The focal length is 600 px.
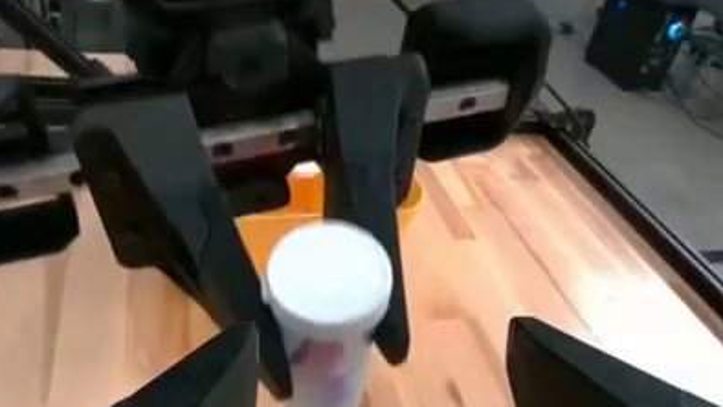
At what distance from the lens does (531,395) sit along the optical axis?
0.314ft

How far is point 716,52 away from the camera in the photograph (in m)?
3.439

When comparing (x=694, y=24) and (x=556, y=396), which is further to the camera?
(x=694, y=24)

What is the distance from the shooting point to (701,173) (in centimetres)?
269.4

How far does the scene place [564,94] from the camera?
320.0 cm

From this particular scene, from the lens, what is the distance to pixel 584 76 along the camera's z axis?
349.3 cm

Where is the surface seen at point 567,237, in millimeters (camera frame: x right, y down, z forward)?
(198, 33, 583)

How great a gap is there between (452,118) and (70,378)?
0.949 ft

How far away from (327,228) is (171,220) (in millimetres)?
41

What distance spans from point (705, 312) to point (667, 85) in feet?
11.158

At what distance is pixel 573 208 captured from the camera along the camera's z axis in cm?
63.1

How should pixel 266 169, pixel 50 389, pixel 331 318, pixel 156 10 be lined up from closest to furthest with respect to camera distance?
pixel 331 318 < pixel 156 10 < pixel 266 169 < pixel 50 389

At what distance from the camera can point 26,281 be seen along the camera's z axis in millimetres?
415

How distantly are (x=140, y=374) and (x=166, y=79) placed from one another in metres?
0.257

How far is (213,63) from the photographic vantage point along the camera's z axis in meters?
0.170

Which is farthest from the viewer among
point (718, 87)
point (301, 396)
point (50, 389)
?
point (718, 87)

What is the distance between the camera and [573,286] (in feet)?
1.709

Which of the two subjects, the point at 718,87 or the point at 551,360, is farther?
the point at 718,87

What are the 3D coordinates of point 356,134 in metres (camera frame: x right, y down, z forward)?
(-0.001, -0.018, 0.159)

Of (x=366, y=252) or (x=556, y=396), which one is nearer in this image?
(x=556, y=396)

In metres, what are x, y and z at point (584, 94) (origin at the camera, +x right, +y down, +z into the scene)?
(1.173, -0.570, 3.250)

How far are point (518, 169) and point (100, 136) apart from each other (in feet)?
1.927

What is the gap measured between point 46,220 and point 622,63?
3684 millimetres
